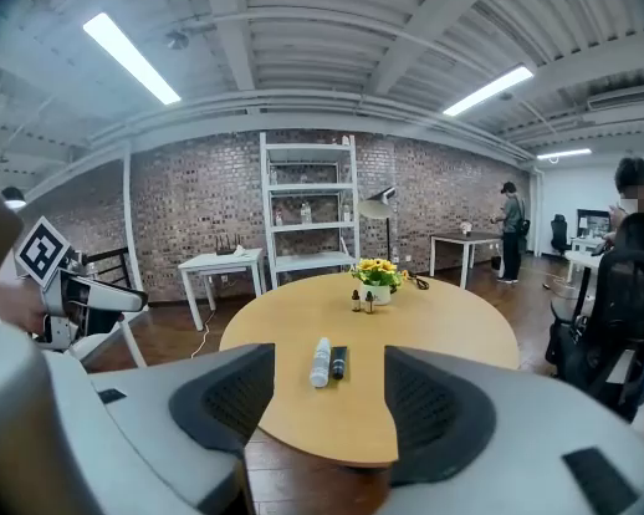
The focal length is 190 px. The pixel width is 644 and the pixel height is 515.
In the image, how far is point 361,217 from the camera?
8.887 feet

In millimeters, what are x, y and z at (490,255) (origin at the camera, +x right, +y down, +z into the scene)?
(3760, -22, 3297)

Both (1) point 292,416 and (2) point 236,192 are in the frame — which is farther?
(2) point 236,192

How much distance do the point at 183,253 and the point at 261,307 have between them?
7.876 feet

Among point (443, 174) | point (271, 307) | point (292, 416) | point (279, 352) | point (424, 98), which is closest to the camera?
point (292, 416)

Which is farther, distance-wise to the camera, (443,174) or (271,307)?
(443,174)

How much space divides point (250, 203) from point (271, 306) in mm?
2039

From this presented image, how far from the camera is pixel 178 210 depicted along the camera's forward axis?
2.272m

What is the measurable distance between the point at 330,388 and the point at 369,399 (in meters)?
0.087

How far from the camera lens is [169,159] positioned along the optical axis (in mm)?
2107

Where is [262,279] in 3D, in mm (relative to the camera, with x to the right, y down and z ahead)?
(-755, 279, 2345)

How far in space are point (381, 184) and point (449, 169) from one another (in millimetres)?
1507

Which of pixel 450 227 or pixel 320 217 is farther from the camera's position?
pixel 450 227

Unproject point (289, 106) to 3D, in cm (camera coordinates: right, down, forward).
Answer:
(-44.7, -194.0, 200.7)

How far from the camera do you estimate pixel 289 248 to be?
261.9 centimetres

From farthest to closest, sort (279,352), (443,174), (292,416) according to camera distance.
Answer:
(443,174) → (279,352) → (292,416)

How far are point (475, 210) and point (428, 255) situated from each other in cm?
152.2

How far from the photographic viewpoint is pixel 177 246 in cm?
236.0

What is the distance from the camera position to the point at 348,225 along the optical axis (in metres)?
2.043

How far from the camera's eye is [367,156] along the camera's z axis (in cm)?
255.8

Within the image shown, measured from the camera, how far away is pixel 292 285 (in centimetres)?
101.5

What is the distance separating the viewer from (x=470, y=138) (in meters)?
2.602

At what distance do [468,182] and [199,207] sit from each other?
4650 millimetres
